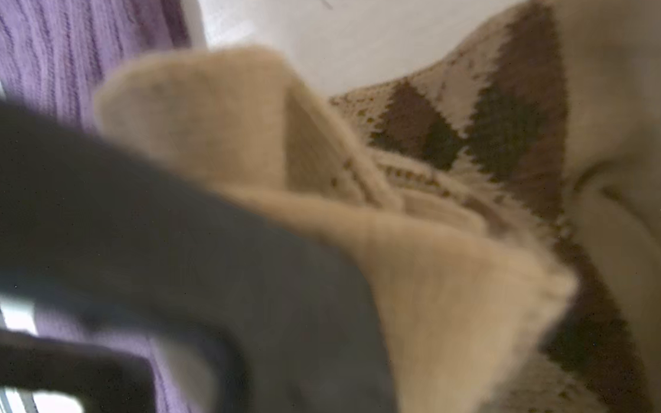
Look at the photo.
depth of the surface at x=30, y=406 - 18.2cm
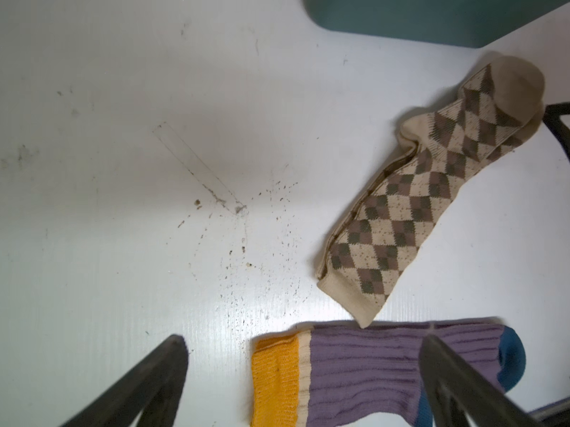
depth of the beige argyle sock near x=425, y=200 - 23.1cm
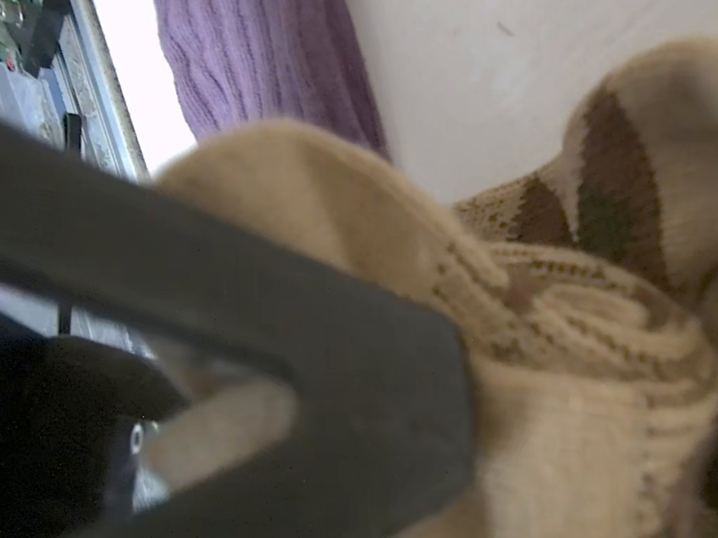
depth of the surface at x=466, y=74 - 10.8cm
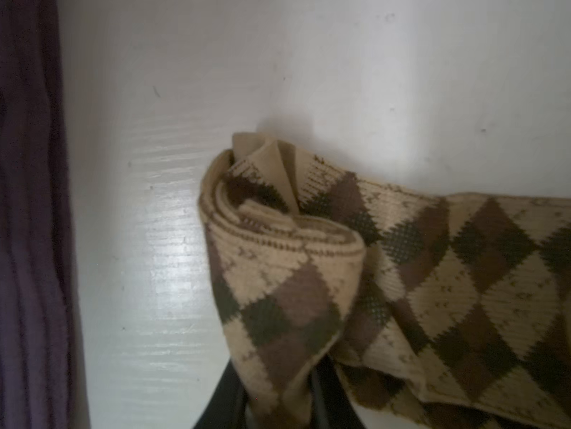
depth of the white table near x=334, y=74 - 9.3cm
